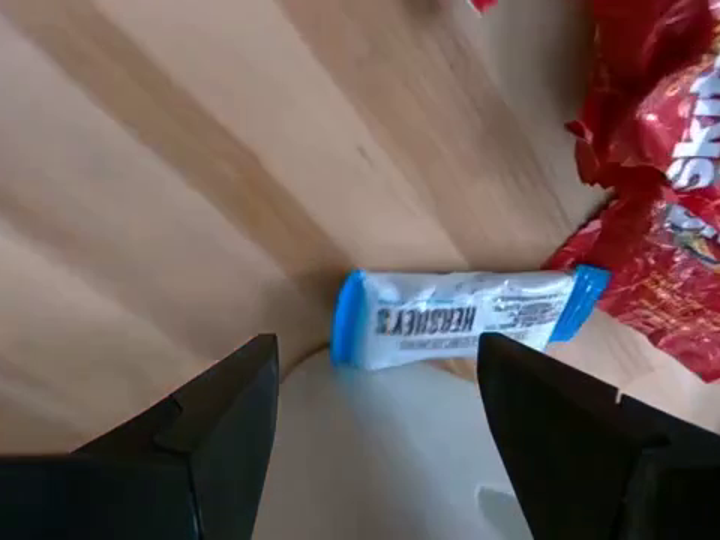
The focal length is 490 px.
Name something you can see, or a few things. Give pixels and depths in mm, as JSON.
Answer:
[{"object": "crumpled red packet", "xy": [690, 197], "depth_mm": 133}]

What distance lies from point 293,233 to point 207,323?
4.2cm

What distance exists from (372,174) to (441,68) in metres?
0.031

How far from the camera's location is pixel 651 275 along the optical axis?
0.154 m

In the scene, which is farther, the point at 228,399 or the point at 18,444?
the point at 18,444

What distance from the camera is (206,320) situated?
14.9 cm

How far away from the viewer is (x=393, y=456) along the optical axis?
12.7cm

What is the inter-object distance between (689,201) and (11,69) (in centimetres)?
16.7

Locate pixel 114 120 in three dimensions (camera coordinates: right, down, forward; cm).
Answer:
(-5.6, -3.4, 10.7)

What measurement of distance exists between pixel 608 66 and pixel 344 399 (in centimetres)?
10.8

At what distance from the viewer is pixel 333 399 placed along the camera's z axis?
0.143 m

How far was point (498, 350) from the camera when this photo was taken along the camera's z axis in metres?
0.096

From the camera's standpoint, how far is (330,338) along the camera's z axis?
0.150 m

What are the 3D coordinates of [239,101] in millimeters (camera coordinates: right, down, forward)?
(-28, -39, 110)

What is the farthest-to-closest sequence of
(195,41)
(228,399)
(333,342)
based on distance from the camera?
1. (333,342)
2. (195,41)
3. (228,399)

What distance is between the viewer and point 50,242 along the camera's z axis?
0.122m

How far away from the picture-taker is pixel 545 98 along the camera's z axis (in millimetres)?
124

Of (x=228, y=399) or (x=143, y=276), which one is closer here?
(x=228, y=399)
